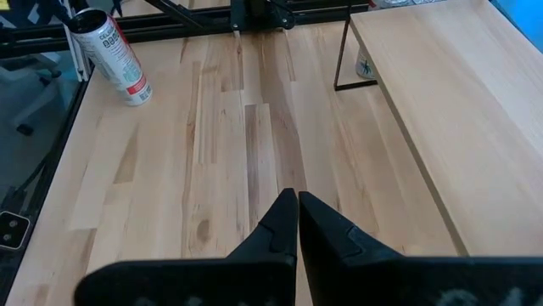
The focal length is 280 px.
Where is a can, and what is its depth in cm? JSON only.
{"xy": [93, 25], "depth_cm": 39.5}
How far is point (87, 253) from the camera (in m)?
0.38
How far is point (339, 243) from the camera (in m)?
0.06
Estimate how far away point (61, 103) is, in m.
1.62
